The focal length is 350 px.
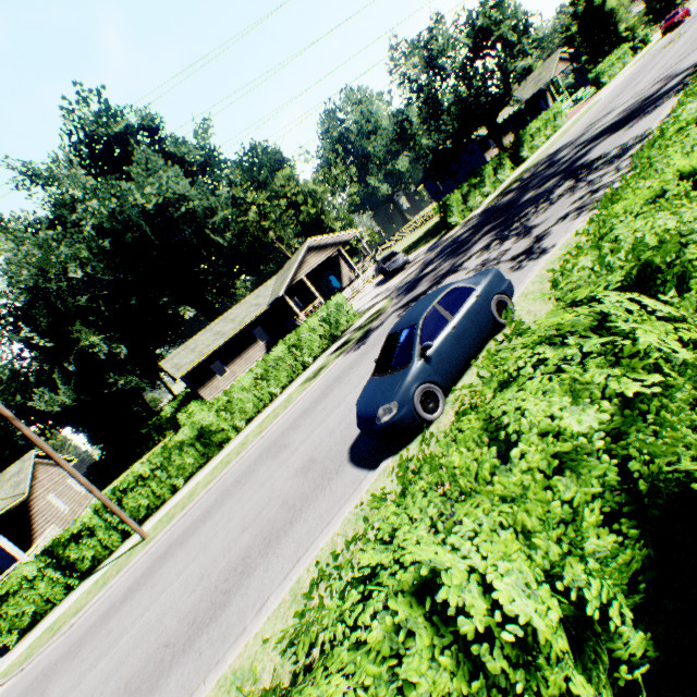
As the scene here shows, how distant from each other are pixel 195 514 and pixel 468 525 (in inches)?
492

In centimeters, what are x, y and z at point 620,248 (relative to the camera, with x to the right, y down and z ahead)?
(246, -90, 315)

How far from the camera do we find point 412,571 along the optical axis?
2.03 m

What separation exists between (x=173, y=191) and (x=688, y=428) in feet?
166

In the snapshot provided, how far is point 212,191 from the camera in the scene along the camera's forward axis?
51781mm

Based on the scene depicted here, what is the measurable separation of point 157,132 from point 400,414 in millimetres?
58043

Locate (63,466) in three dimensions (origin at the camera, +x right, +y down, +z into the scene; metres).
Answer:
(-9.99, 4.14, 12.22)

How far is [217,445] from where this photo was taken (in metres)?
16.5

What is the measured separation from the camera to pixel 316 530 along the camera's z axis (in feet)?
21.6

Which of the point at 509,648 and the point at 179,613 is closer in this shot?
the point at 509,648

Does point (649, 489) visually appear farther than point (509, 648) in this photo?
Yes

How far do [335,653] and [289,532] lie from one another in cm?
568

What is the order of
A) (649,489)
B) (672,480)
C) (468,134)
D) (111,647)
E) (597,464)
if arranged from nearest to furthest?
1. (597,464)
2. (672,480)
3. (649,489)
4. (111,647)
5. (468,134)

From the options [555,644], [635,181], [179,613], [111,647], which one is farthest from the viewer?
[111,647]

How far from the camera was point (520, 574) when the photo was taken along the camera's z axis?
1.76m

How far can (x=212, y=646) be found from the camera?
5836mm

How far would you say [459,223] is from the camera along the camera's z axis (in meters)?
27.2

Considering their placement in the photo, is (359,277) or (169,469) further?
(359,277)

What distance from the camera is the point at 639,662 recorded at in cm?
217

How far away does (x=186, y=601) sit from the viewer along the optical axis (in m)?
7.56

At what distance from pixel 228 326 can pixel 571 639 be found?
3385cm

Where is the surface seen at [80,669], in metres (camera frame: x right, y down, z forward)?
(-6.37, 7.61, 8.27)

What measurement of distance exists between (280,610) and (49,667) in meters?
9.64
